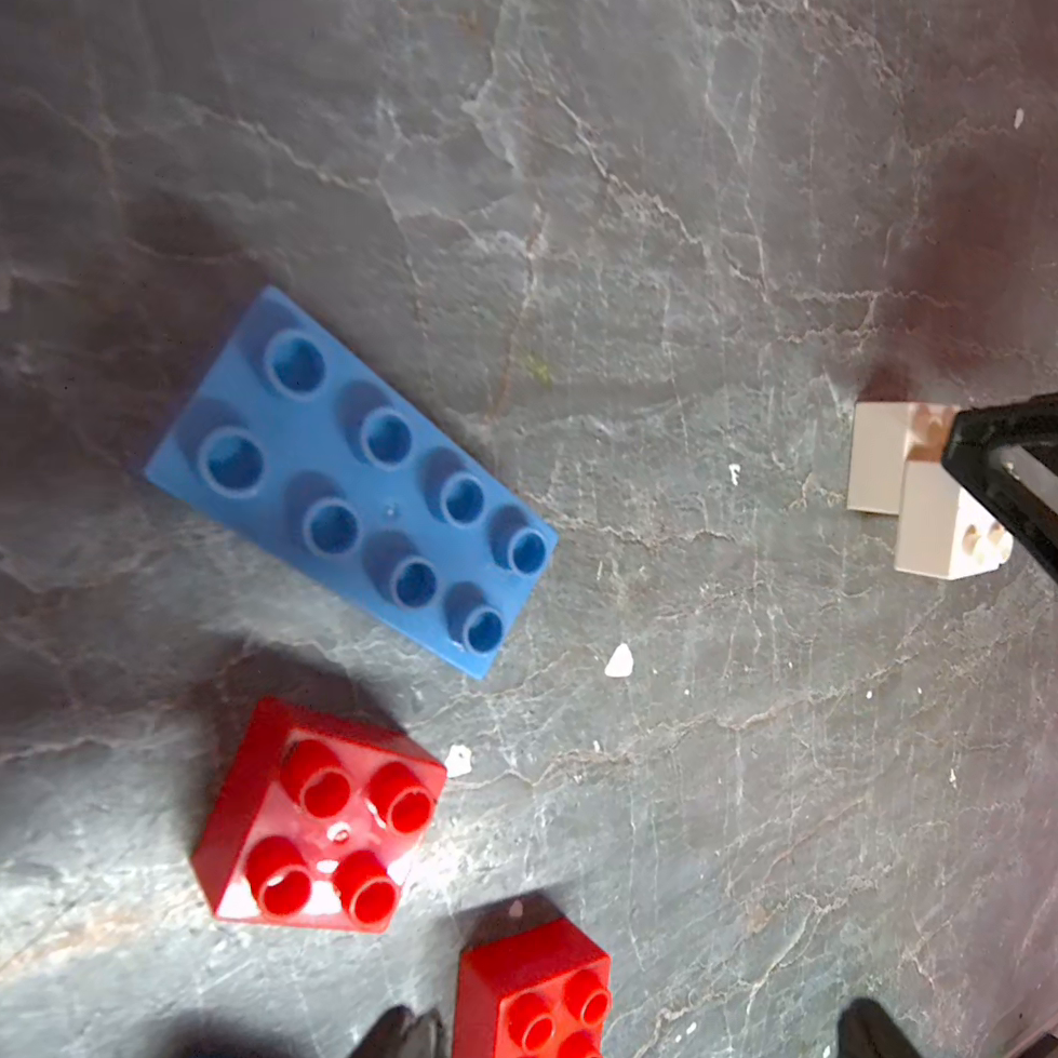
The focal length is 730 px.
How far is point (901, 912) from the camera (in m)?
0.329
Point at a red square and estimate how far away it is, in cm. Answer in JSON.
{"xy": [325, 805], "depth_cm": 12.3}
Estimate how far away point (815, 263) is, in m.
0.207
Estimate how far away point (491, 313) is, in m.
0.148
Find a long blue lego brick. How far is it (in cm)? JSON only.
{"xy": [296, 450], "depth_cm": 11.2}
